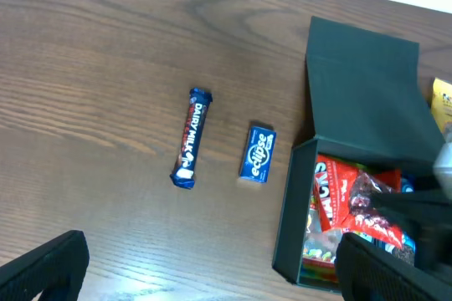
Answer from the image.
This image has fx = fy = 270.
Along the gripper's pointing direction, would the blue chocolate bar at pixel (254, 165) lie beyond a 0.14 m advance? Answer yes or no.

yes

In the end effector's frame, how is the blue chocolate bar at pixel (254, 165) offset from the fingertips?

right 0.065 m, down 0.120 m and forward 0.271 m

